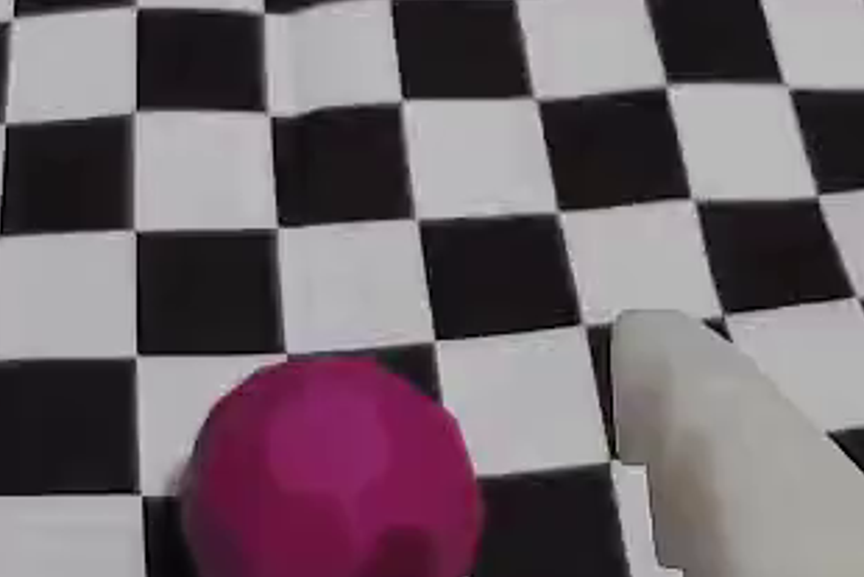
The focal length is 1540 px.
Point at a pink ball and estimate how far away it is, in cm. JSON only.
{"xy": [330, 483], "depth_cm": 15.2}
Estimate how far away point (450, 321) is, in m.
0.202
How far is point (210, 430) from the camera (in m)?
0.161
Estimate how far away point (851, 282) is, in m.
0.211
